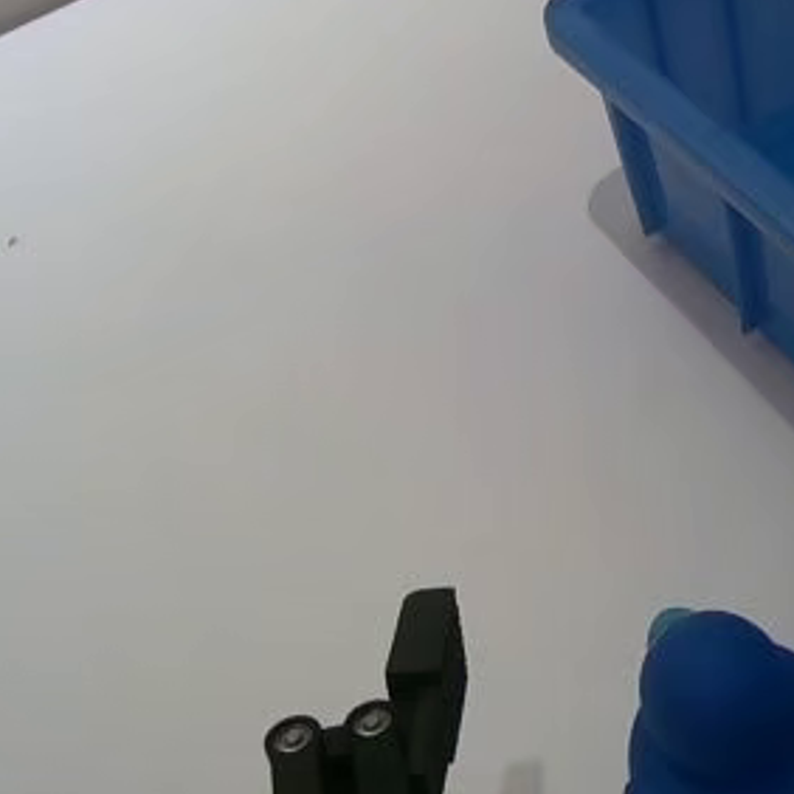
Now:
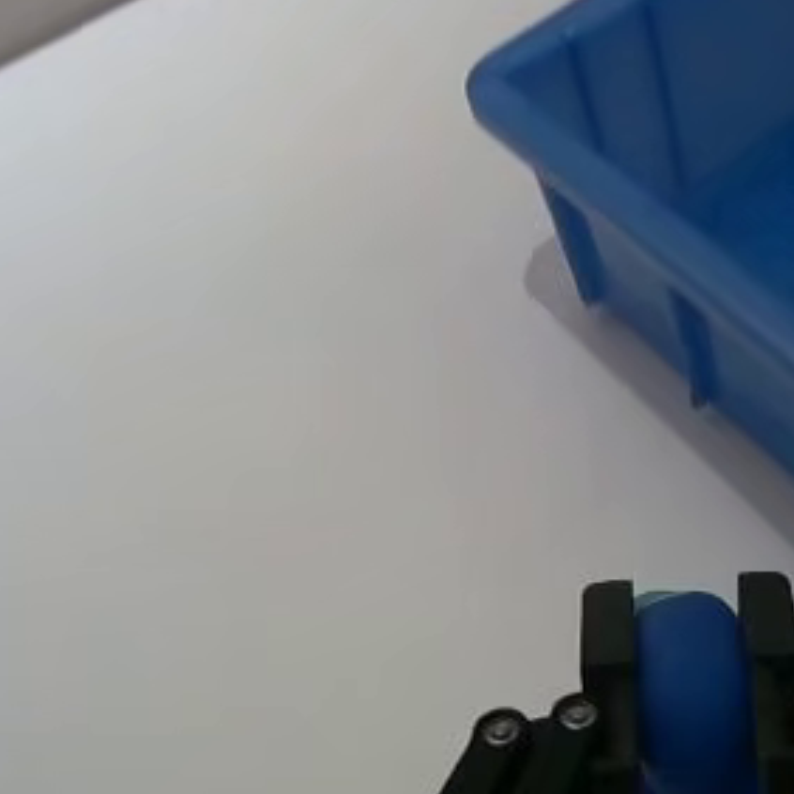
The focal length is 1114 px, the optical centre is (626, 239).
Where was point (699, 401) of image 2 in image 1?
[748, 328]
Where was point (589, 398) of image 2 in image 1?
[646, 319]
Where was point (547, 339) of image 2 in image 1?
[608, 262]
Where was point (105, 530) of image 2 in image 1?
[189, 415]
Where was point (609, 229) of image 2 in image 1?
[675, 150]
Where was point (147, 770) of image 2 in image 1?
[223, 627]
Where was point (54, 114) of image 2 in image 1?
[149, 32]
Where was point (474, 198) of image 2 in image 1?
[544, 128]
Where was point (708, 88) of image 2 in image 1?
[775, 30]
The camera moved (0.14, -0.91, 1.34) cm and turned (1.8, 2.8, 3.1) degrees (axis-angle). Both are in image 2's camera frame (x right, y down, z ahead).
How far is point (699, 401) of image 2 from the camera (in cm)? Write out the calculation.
In image 1: (748, 328)
Lens distortion: small
Corrected for the turn = (748, 328) rotated by (-1.8, -2.8, -3.1) degrees = (699, 358)
Shift in y = 358 - 401 = -43 px
Pixels from centre = 358 - 239 = 119 px
Depth = (focal length * move down - pixels from centre * move ahead) / shift = (1114 * (-0.91) - 119 * 1.34) / (-43) = (-1013.74 - 159.46) / (-43) = -1173.2 / (-43) = 27.3 cm
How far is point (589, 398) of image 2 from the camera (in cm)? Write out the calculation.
In image 1: (646, 319)
Lens distortion: small
Corrected for the turn = (646, 319) rotated by (-1.8, -2.8, -3.1) degrees = (597, 355)
Shift in y = 355 - 398 = -43 px
Pixels from centre = 355 - 239 = 116 px
Depth = (focal length * move down - pixels from centre * move ahead) / shift = (1114 * (-0.91) - 116 * 1.34) / (-43) = (-1013.74 - 155.44) / (-43) = -1169.18 / (-43) = 27.2 cm
